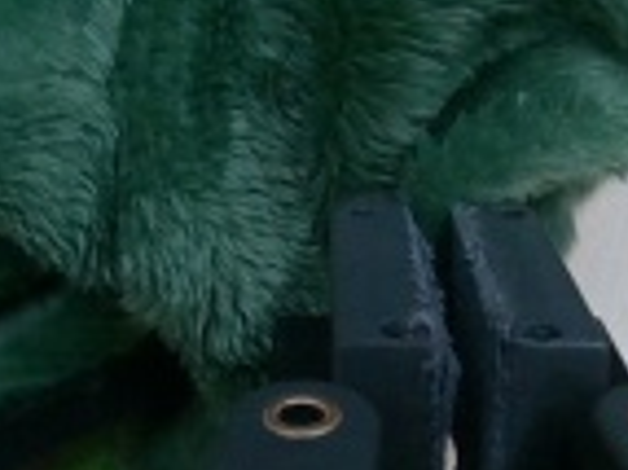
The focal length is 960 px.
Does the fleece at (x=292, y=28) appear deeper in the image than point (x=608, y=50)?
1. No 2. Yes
2. Yes
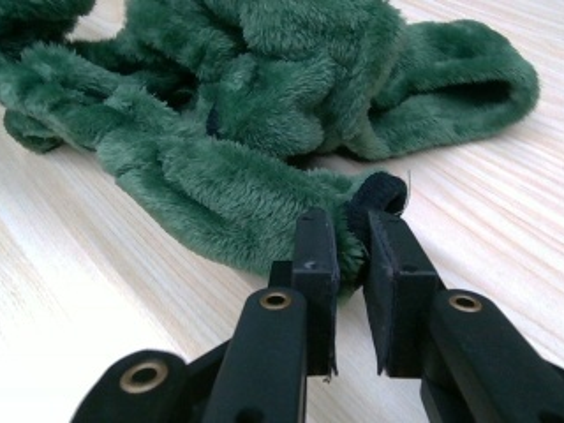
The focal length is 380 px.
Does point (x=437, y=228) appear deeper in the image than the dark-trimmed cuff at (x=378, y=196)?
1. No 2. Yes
2. Yes
